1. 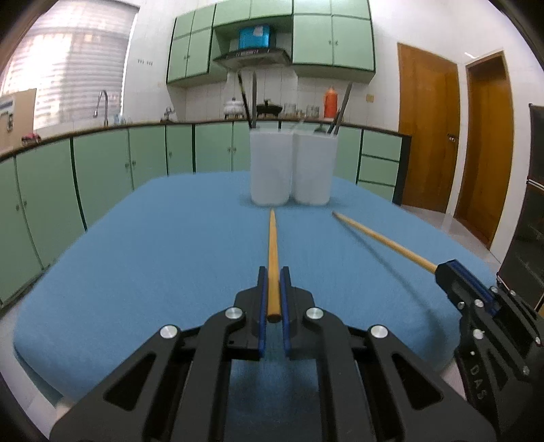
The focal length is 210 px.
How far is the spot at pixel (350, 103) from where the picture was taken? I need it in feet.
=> 6.4
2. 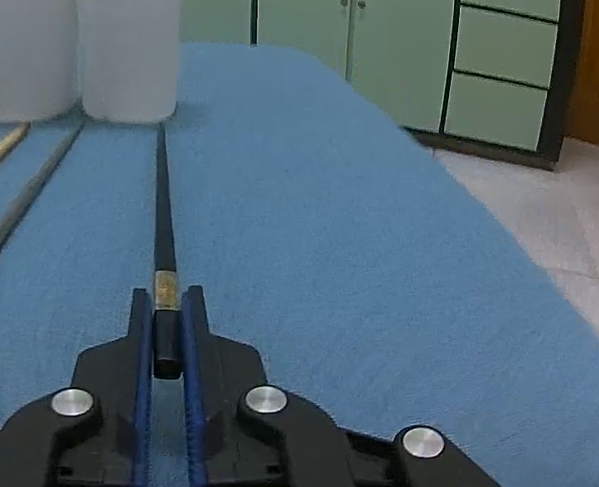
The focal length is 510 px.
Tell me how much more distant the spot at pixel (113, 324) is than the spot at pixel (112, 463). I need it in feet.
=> 0.3
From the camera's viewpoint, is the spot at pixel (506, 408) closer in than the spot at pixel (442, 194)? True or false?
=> True.
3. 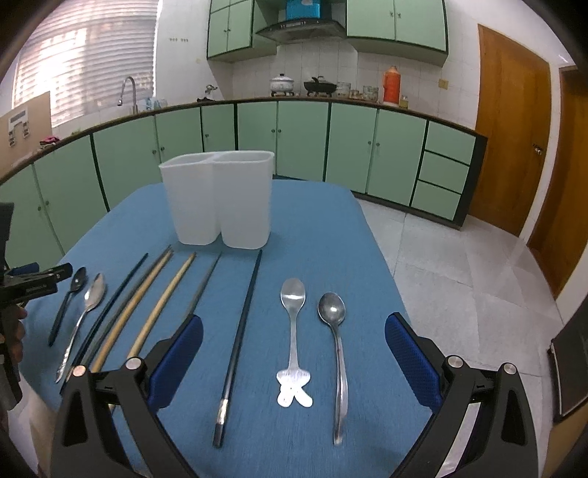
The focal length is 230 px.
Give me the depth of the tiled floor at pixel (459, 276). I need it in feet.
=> 3.4
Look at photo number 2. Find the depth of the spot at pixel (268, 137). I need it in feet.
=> 1.0
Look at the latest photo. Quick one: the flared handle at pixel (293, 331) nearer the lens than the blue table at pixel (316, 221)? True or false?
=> True.
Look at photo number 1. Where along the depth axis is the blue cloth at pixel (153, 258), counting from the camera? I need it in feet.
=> 0.6
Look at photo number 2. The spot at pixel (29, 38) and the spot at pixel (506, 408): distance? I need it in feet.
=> 1.1
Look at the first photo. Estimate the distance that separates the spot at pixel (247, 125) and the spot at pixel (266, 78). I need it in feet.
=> 2.8
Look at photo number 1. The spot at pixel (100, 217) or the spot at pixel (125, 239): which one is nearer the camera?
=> spot at pixel (125, 239)
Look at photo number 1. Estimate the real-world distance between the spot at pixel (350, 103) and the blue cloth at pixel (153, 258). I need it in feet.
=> 8.0
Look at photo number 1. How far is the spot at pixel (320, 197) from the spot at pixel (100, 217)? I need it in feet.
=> 4.8
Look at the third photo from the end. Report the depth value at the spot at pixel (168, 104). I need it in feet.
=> 6.9
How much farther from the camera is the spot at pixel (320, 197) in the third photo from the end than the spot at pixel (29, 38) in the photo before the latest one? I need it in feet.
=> 0.3
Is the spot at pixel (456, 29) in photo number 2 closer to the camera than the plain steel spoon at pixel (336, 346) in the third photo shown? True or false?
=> False.
